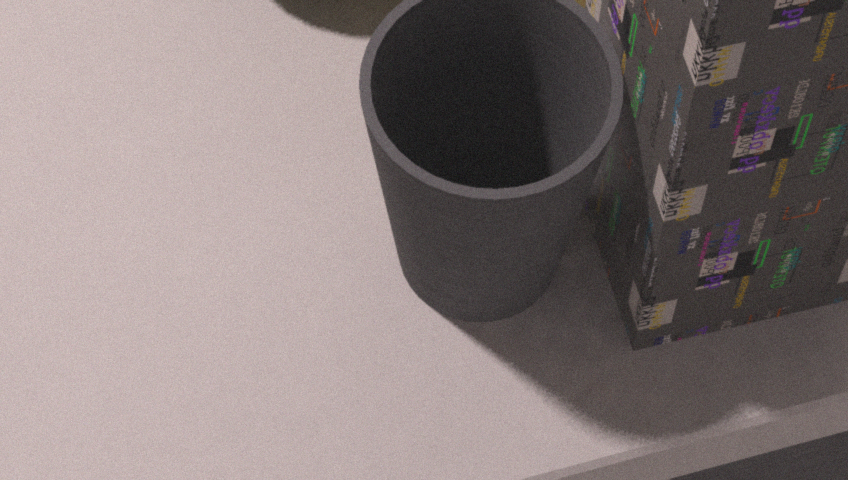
closer one? point column 844, row 225 / point column 388, row 0 Point column 844, row 225
For this image, determine the depth of the cup located at column 489, row 131. No need to be exact. Write numbers in words. Six hundred twenty-one millimetres
For this image, is point column 740, row 31 less than 1000 millimetres away from the camera? Yes
How far from the camera would you say point column 491, row 211 is? No need to be exact. Write numbers in words. Five hundred forty-four millimetres
Give me the range from the camera to point column 456, row 54. No need to be exact. Write numbers in words. Five hundred ninety millimetres
Is point column 534, row 221 nearer the camera than point column 472, row 184 is? Yes
